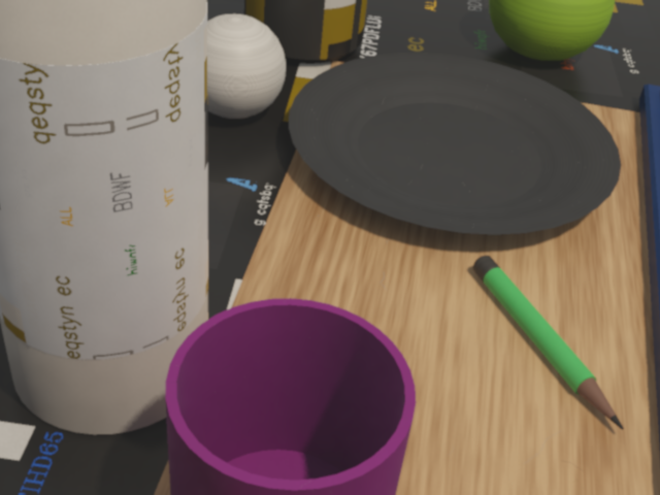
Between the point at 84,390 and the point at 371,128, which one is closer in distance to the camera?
the point at 84,390

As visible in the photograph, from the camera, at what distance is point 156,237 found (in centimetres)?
27.1

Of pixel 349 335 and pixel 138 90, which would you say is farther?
pixel 349 335

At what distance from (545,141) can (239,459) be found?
0.894 feet

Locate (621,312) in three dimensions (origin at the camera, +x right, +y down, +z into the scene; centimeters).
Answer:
(13.2, 3.0, 39.5)

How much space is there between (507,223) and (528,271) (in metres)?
0.025

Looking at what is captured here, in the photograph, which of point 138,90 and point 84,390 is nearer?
point 138,90

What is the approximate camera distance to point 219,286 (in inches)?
15.24

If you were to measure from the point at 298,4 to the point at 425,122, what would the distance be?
0.346ft

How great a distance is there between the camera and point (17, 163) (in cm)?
24.4

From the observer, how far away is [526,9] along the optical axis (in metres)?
0.542

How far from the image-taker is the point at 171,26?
23.4cm

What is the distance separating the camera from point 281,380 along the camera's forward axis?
29.1cm

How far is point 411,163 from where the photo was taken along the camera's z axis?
0.467m

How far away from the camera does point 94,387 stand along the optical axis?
0.991 ft

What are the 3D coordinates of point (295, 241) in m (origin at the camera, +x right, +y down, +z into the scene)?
(-0.016, -0.003, 0.414)

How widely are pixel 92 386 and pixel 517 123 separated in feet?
1.000
